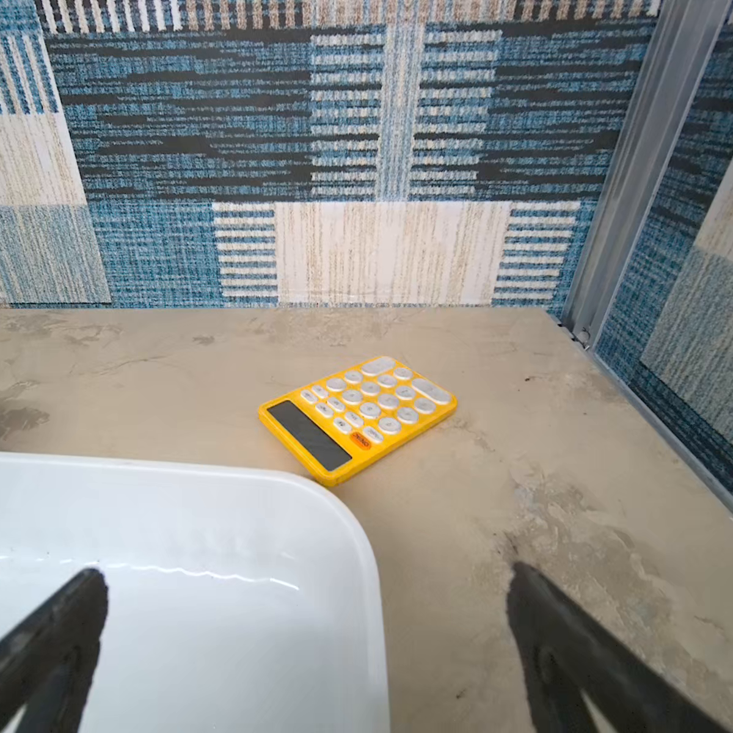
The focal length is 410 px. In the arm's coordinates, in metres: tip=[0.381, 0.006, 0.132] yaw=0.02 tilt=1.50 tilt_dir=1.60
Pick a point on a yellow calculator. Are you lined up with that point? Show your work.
Yellow calculator: pixel (352, 416)
Spot straight below the gripper: below the image
Offset right in the image ~ 0.034 m
Offset up in the image ~ 0.184 m
Image right, in the arm's axes = (cos(yaw), sin(yaw)) = (cos(0.02), sin(0.02)) = (1.000, 0.020)
Image up, in the arm's axes = (-sin(yaw), cos(yaw)) = (-0.020, 1.000)
Move = offset right * image right + offset up * image up = 0.034 * (1.000, 0.020) + 0.184 * (-0.020, 1.000) = (0.030, 0.185) m
New position = tip + move = (0.381, 0.006) + (0.030, 0.185) = (0.411, 0.191) m
Distance to move = sqrt(0.030**2 + 0.185**2) = 0.187 m
Lined up (within 0.02 m)? 0.187 >= 0.02, so no
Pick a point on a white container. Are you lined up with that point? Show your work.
White container: pixel (242, 634)
Spot straight below the gripper: below the image
Offset right in the image ~ -0.031 m
Offset up in the image ~ 0.051 m
Image right, in the arm's axes = (cos(yaw), sin(yaw)) = (cos(0.02), sin(0.02)) = (1.000, 0.020)
Image up, in the arm's axes = (-sin(yaw), cos(yaw)) = (-0.020, 1.000)
Move = offset right * image right + offset up * image up = -0.031 * (1.000, 0.020) + 0.051 * (-0.020, 1.000) = (-0.032, 0.050) m
New position = tip + move = (0.381, 0.006) + (-0.032, 0.050) = (0.349, 0.056) m
Distance to move = sqrt((-0.032)**2 + 0.050**2) = 0.059 m
Lined up (within 0.02 m)? 0.059 >= 0.02, so no
